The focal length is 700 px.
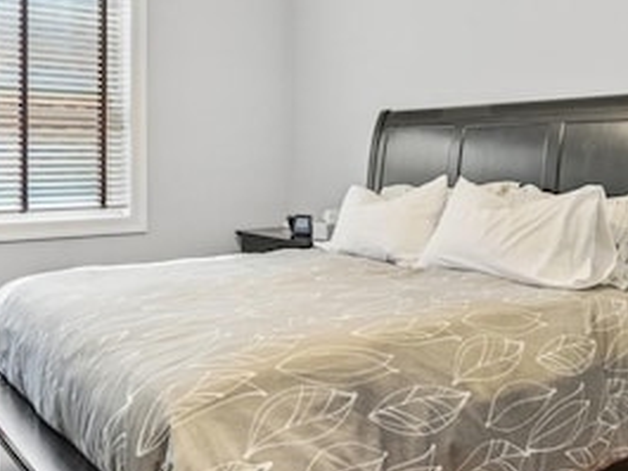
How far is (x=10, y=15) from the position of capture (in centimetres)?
350

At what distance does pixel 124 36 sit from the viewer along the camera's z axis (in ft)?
12.9

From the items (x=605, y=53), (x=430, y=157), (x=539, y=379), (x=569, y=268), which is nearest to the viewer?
(x=539, y=379)

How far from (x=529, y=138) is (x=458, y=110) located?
458 mm

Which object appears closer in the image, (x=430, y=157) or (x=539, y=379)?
(x=539, y=379)

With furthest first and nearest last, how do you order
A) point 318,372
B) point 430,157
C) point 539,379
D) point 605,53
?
point 430,157, point 605,53, point 539,379, point 318,372

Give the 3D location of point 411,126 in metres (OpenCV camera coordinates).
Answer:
(0.51, -0.60, 3.81)

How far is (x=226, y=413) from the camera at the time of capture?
1.47 meters

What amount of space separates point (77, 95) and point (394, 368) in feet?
9.17

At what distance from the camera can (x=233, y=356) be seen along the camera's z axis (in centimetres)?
163

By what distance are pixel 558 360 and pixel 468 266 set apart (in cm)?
73

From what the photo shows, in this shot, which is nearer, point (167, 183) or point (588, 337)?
point (588, 337)

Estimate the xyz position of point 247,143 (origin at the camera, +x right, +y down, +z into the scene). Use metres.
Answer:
(-0.45, -0.62, 4.55)

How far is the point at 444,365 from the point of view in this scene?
6.14 feet

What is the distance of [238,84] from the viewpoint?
176 inches

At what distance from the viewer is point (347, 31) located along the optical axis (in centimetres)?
429

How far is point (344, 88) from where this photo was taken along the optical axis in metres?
4.35

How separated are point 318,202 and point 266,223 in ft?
1.28

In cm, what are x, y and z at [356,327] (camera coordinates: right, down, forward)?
(10, 24, 189)

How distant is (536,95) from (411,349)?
195 cm

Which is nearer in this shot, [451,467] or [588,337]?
[451,467]

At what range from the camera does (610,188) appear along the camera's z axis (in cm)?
301

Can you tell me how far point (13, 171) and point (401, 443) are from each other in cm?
278
